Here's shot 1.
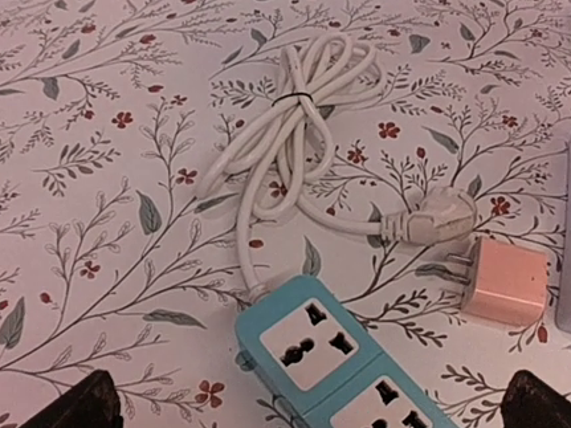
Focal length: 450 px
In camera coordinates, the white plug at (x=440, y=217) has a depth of 236 mm.
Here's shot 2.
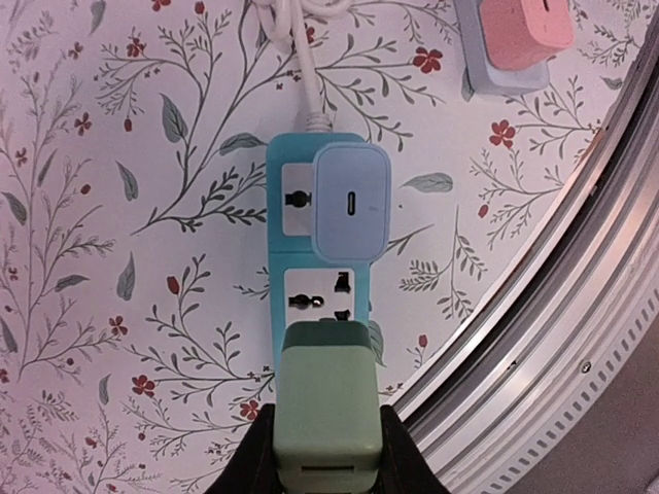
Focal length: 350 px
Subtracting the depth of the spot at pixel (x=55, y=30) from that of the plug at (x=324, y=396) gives -85 mm.
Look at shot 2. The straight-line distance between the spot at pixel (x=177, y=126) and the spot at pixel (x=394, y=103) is 123 mm.
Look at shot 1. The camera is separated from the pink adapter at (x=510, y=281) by 218 mm.
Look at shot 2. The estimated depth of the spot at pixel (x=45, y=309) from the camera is 195 mm.
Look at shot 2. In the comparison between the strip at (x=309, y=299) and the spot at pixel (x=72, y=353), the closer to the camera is the strip at (x=309, y=299).
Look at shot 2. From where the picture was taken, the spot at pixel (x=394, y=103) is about 183 mm away.
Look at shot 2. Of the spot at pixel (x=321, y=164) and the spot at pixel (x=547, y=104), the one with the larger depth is the spot at pixel (x=547, y=104).
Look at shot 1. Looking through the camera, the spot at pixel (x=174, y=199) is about 281 mm away.
